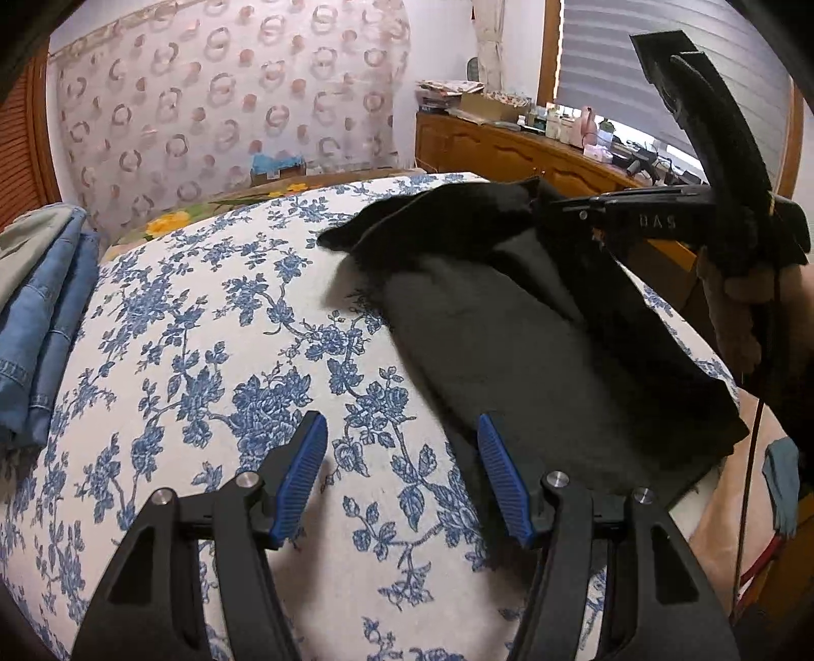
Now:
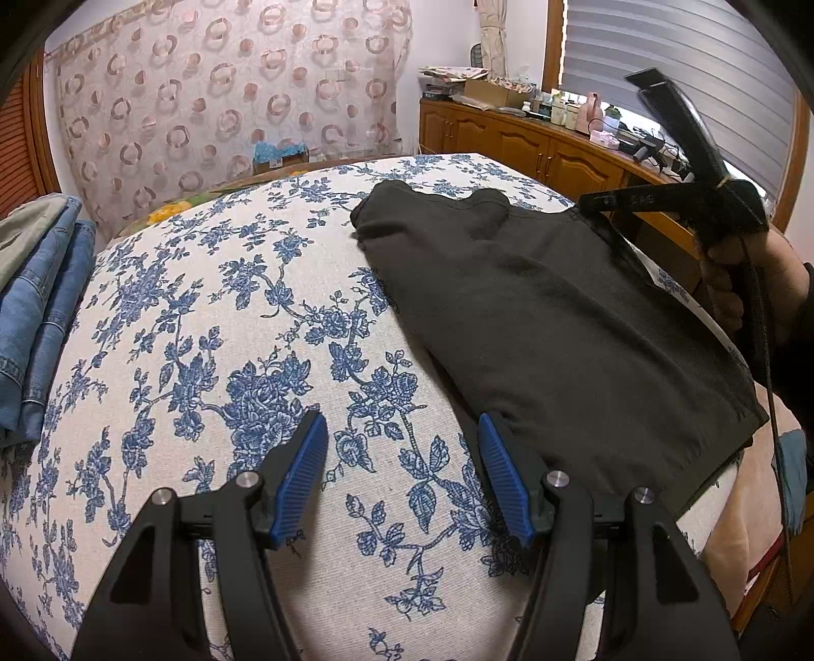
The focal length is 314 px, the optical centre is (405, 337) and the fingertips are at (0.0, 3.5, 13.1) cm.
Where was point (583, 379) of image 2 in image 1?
[560, 393]
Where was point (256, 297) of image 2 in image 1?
[259, 314]
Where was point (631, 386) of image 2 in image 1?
[606, 399]
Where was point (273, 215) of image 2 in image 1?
[273, 234]
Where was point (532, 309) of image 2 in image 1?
[521, 327]
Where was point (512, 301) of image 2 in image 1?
[502, 319]
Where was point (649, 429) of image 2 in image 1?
[623, 439]
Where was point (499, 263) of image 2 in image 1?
[491, 282]
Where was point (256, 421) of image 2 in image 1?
[261, 430]
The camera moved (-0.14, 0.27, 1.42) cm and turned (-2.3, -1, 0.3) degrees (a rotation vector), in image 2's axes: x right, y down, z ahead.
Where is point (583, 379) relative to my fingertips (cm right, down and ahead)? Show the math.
Same point in image 1: (560, 393)
Lens distortion: too large to triangulate
Depth: about 12.9 cm
Right of the camera: about 8.3 cm
Down from the camera: about 2.0 cm
From the fingertips = (right, down, depth) - fingertips = (8.3, 2.0, 12.9) - (0.0, 3.5, 13.1) = (8.3, -1.5, -0.2) cm
Between the fingers? no
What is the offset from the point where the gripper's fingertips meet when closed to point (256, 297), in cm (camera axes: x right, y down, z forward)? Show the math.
Same point in image 1: (259, 314)
Lens distortion: small
Without the rotation = (259, 314) rotated by (2.3, 1, -0.3) degrees = (265, 302)
Shift in x = 265 - 256 = 9 px, too small to triangulate
Depth: about 17.5 cm
Right of the camera: about -9.1 cm
Down from the camera: about -2.4 cm
From the fingertips = (right, down, depth) - fingertips = (-9.1, -2.4, 17.5) - (0.0, 3.5, 13.1) = (-9.1, -5.9, 4.4) cm
Between the fingers? no
